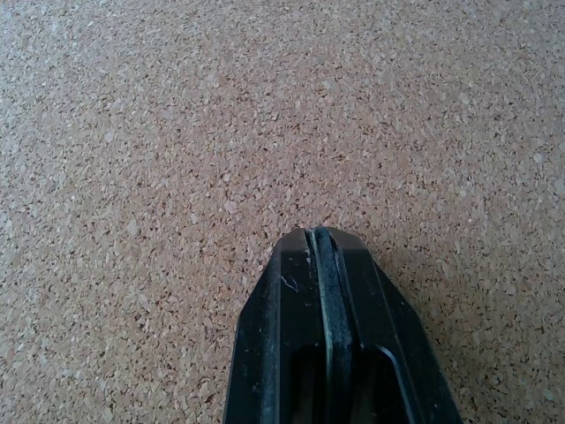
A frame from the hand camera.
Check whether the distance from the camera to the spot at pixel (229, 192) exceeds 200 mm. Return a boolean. false
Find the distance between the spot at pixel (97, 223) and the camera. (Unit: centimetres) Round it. 12 cm
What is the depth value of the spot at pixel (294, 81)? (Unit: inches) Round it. 5 in
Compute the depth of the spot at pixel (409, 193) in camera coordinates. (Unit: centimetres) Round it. 11 cm
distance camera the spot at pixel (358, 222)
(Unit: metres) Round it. 0.11 m
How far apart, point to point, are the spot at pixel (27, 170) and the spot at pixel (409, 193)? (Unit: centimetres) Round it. 14 cm
